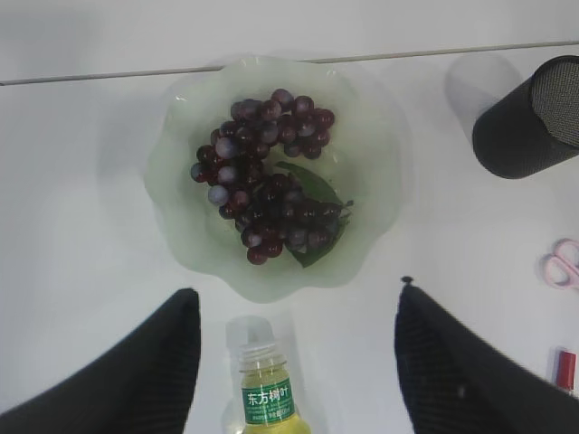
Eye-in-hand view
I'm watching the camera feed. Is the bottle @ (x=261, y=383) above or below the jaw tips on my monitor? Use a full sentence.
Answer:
In the camera image, the bottle @ (x=261, y=383) is below the jaw tips.
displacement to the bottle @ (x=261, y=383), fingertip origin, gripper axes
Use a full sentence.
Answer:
Getting the fingertips onto the bottle @ (x=261, y=383) requires moving 2.5 cm to the left, 18.8 cm down and 17.8 cm forward.
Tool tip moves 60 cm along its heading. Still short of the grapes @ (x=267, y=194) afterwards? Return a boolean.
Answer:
false
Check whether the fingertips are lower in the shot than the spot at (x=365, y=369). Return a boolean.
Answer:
False.
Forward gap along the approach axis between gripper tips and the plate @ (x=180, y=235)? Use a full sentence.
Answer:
The gripper's remaining advance to be level with the plate @ (x=180, y=235) is 23.9 cm.
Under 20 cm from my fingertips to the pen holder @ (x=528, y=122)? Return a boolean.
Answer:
false
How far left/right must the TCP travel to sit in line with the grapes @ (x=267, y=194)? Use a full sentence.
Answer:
The lateral move that lines the hand up with the grapes @ (x=267, y=194) is 2.3 cm to the left.
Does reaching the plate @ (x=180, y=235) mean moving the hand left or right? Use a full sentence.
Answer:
To grasp the plate @ (x=180, y=235), the jaws have to slide left.
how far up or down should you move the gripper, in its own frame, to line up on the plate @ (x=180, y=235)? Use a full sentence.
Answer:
The gripper's vertical error to the plate @ (x=180, y=235), expressed in its own frame, is 8.8 cm down.
